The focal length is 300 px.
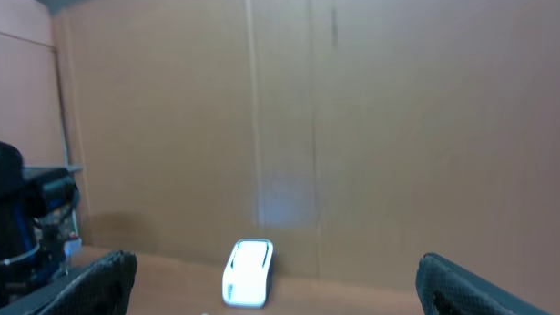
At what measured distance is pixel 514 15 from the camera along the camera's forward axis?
0.488 metres

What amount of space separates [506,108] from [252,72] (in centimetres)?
50.0

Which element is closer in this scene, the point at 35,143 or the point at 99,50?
the point at 99,50

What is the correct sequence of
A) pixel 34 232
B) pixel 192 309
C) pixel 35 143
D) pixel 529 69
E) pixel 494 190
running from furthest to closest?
1. pixel 35 143
2. pixel 192 309
3. pixel 494 190
4. pixel 529 69
5. pixel 34 232

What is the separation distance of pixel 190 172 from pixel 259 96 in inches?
11.18

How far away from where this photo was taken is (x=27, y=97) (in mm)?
935

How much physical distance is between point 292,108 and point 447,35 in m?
0.321

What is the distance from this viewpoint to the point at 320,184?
65.6cm

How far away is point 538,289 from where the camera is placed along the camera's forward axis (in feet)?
1.754

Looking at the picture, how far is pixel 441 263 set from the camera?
0.083 metres

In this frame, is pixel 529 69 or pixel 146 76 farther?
pixel 146 76

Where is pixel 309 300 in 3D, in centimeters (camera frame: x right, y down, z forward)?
(6.0, 29.5, 60.5)

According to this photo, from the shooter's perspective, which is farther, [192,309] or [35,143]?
[35,143]

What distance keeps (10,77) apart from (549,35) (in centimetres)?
133.4

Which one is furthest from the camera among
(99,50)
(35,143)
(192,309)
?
(35,143)

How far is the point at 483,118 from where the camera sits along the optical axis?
1.723ft

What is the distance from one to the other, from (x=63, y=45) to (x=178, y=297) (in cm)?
87.6

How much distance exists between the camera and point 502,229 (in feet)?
1.774

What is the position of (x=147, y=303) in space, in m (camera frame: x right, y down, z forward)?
(-0.280, 0.307, 0.612)

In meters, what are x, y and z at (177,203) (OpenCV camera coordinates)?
(-0.288, 0.128, 0.822)

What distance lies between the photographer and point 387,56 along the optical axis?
22.47 inches

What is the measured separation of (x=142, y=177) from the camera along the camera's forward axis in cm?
86.2

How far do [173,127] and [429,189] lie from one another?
0.635 meters
